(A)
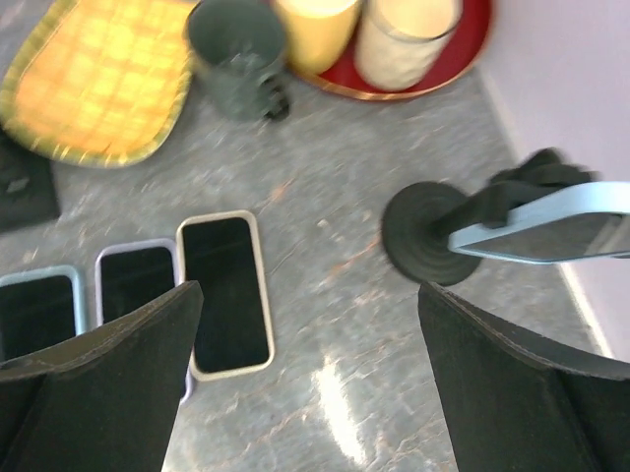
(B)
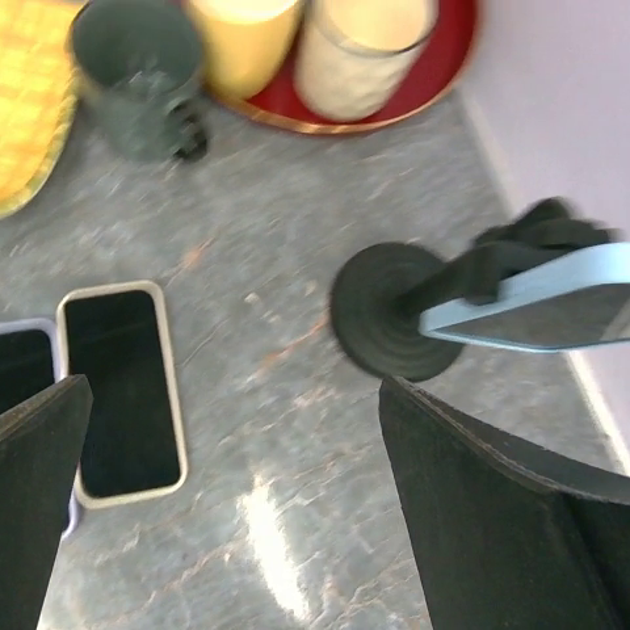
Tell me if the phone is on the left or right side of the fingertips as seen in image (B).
left
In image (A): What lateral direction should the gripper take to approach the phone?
left
